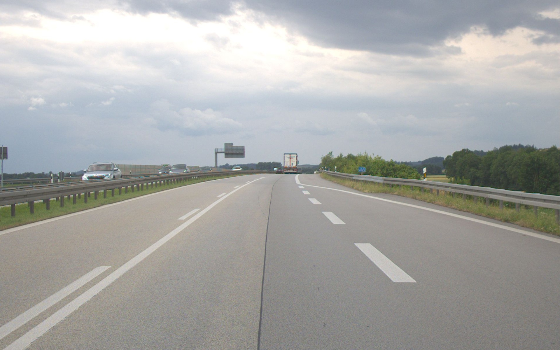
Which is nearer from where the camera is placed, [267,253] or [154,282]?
[154,282]

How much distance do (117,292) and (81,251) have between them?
5345 mm

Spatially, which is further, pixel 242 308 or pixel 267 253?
pixel 267 253

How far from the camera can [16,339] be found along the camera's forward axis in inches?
331

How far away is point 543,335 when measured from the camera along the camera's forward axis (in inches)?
352

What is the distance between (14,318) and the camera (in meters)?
9.54

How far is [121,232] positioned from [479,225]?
28.6 ft

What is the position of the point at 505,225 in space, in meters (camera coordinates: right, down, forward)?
(5.42, 1.28, 23.85)

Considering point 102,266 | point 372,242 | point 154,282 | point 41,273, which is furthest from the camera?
point 372,242

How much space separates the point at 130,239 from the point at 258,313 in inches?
364

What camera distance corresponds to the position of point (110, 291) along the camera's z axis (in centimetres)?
1163

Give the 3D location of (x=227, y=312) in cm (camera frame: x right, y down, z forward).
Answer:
(-51, 140, 1004)

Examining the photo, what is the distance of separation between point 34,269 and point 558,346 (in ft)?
26.0

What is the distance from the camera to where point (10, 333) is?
875cm

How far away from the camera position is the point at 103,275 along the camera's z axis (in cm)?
1314

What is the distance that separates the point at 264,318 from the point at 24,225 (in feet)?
46.3

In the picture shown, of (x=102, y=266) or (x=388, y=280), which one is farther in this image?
(x=102, y=266)

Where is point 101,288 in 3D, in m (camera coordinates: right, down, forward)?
(-2.08, 1.37, 11.80)

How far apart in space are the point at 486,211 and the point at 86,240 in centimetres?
1423

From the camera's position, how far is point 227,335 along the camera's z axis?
8719 mm

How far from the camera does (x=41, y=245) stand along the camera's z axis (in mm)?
17591

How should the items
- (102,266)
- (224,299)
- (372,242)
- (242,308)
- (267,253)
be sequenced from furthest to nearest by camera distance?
(372,242) → (267,253) → (102,266) → (224,299) → (242,308)

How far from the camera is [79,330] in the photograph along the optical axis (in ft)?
29.3
